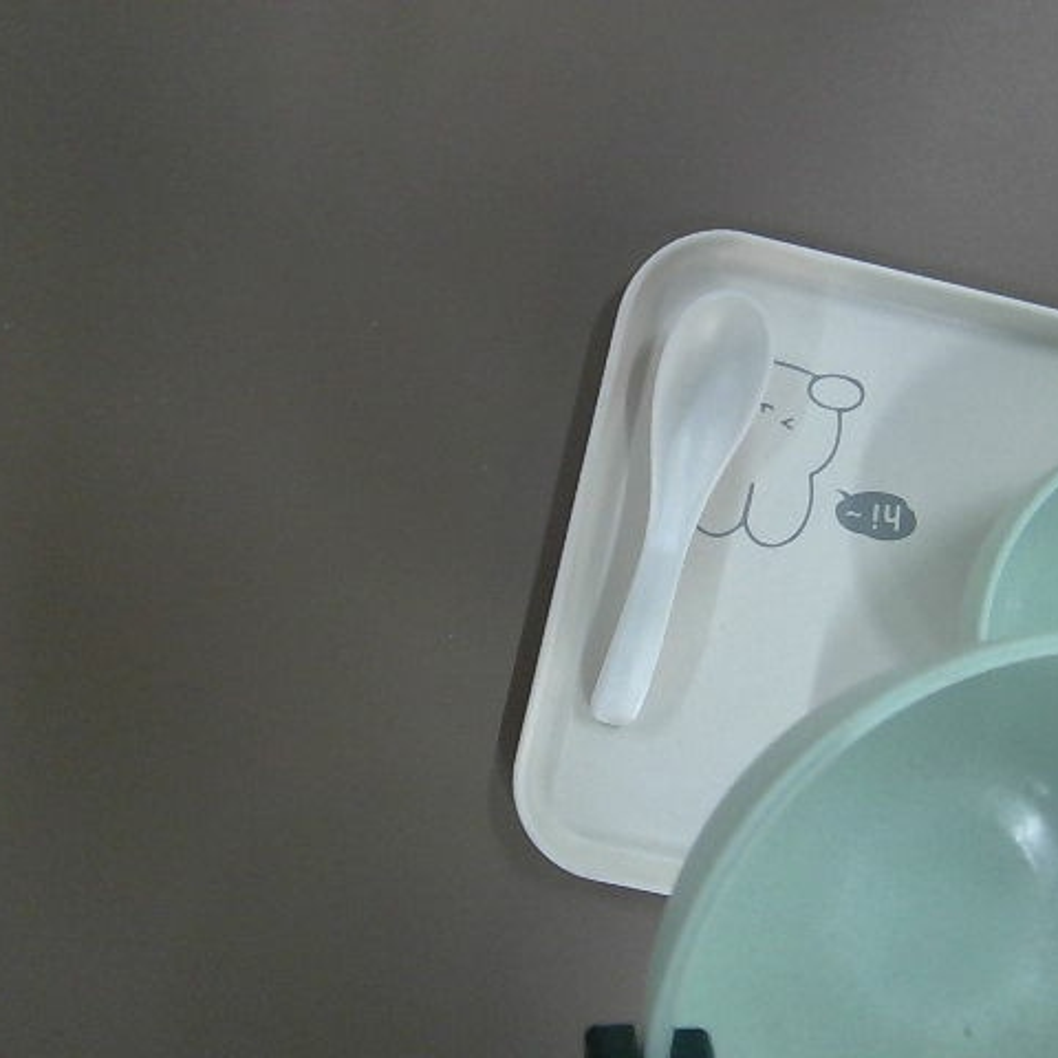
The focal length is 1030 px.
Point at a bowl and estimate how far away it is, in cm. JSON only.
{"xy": [1008, 854], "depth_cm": 20.0}
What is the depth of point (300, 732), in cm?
35.0
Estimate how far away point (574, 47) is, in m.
0.34
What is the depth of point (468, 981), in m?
0.36
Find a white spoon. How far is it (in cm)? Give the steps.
Location: (715, 362)
Edge pixels: (596, 717), (737, 295)
Apparent size = sqrt((737 - 596)^2 + (717 - 295)^2) = 445 px
Real size ≈ 14.5 cm
Distance = focal length * real size / apparent size = 1030 * 14.5 / 445 = 33.6 cm
